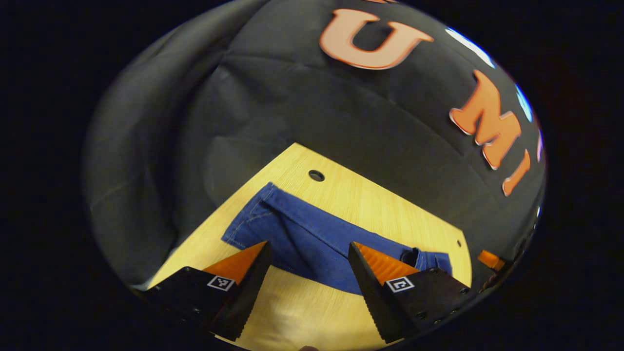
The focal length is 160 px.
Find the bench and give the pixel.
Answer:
[292,312]

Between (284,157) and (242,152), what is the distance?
210 mm

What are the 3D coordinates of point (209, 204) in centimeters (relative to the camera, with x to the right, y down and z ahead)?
(-52.6, 14.5, 66.8)

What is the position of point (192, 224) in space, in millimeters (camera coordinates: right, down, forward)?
(-620, 262, 607)

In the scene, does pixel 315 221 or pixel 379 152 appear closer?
pixel 315 221

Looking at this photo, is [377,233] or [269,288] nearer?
[269,288]

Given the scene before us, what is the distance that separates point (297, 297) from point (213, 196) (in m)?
0.68

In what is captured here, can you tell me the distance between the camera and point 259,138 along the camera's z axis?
1.856 ft

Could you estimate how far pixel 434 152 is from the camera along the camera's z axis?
0.42 meters

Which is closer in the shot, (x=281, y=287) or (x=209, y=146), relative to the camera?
(x=281, y=287)

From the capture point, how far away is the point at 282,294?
0.610 ft

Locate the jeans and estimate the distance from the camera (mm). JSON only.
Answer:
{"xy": [302, 234], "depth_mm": 301}

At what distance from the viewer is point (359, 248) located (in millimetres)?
133

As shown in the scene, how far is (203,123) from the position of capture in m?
0.44

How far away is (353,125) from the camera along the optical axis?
0.48 metres

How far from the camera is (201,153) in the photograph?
52.2cm

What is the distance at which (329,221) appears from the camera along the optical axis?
353 mm

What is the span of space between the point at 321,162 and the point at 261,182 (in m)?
0.28

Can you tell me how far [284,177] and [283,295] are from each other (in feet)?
1.17
